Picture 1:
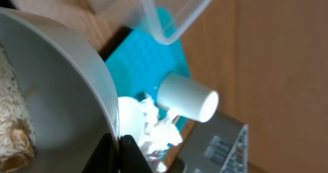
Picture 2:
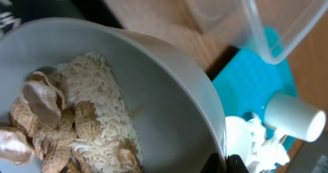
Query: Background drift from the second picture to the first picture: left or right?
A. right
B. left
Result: B
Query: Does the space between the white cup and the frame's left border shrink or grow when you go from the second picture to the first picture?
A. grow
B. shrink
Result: B
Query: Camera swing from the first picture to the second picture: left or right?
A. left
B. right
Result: A
